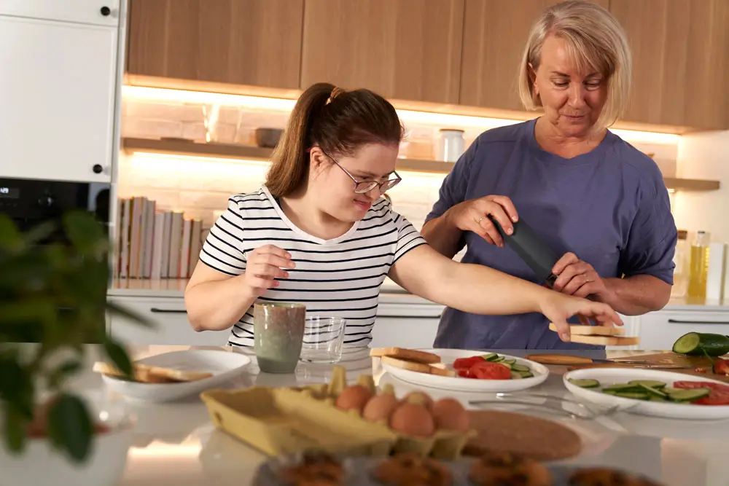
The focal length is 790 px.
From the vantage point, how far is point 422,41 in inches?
138

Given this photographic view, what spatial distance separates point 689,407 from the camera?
1.17 metres

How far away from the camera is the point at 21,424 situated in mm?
483

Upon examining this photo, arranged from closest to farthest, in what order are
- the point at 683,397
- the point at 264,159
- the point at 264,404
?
the point at 264,404, the point at 683,397, the point at 264,159

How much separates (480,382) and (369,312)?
26.6 inches

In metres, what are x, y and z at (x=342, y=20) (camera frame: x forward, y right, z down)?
(3.42, -0.09, -0.97)

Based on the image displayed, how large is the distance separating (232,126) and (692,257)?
2354mm

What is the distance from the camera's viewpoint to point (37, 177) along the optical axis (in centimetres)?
293

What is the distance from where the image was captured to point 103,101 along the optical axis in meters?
2.95

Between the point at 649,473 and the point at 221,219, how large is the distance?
3.96 feet

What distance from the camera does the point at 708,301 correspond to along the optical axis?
3736 millimetres

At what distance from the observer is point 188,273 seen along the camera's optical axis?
341 centimetres

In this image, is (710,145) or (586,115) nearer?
(586,115)

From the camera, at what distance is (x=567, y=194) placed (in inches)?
83.7

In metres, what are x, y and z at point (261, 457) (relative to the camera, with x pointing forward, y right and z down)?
(0.89, -0.12, 0.24)

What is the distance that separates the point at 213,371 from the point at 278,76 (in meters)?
2.25

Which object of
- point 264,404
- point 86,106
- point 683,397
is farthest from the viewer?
point 86,106

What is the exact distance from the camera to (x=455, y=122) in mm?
3969

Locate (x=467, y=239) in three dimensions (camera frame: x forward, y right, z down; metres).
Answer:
(2.23, 0.29, -0.01)

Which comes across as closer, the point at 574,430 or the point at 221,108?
the point at 574,430

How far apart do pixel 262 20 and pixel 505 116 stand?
128 centimetres

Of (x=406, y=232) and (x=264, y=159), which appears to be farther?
(x=264, y=159)

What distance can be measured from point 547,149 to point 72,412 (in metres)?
1.88
